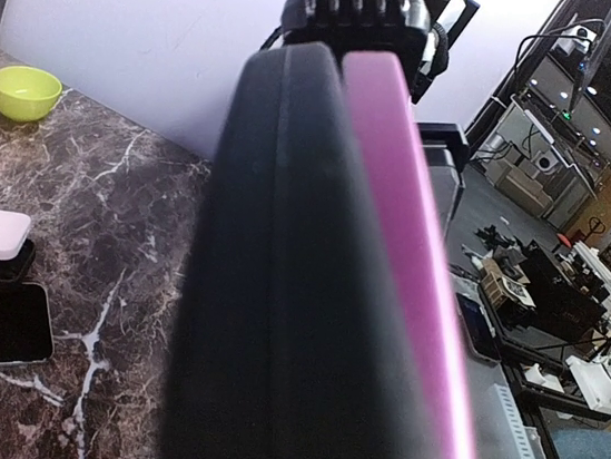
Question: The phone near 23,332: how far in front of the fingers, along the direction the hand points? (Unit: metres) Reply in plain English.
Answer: To be level with the phone near 23,332, the gripper must still advance 0.102 metres.

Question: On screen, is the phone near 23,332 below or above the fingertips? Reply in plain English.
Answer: The phone near 23,332 appears above the fingertips in the photo.

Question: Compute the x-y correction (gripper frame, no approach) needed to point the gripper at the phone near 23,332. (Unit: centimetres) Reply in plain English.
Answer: The sideways and vertical offset from the gripper's axis to the phone near 23,332 is 25.7 centimetres left and 8.5 centimetres down.

